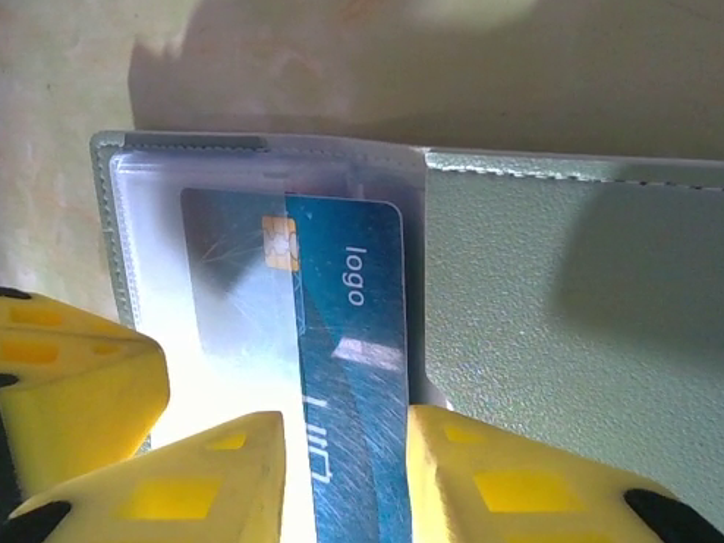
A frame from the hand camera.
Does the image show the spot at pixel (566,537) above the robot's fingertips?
no
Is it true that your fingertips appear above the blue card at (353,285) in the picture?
no
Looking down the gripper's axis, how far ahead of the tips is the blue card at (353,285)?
0.025 m
